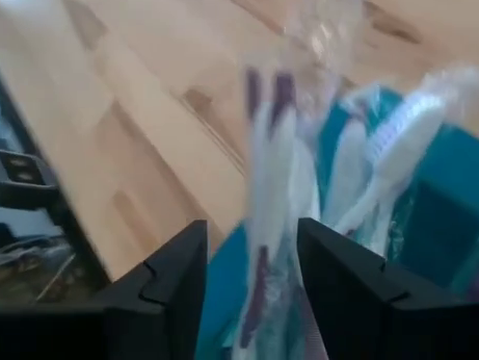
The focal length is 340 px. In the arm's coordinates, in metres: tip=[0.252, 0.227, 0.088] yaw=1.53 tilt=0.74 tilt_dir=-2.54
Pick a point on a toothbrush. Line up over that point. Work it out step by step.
Toothbrush: at (402, 155)
Where the gripper would land: (284, 232)
Gap right in the picture ~ 0.044 m
Gap up in the picture ~ 0.028 m
Picture right, in the arm's axes = (cos(yaw), sin(yaw)) = (cos(1.53), sin(1.53)) = (0.041, 0.999)
Picture up, in the arm's axes = (-sin(yaw), cos(yaw)) = (-0.999, 0.041)
Move = gap right * picture right + gap up * picture up = 0.044 * (0.041, 0.999) + 0.028 * (-0.999, 0.041) = (-0.026, 0.045) m
Goal = tip + move = (0.252, 0.227) + (-0.026, 0.045) = (0.226, 0.272) m
Distance to move = sqrt((-0.026)**2 + 0.045**2) = 0.052 m
Already lined up (within 0.02 m)? 0.052 >= 0.02, so no
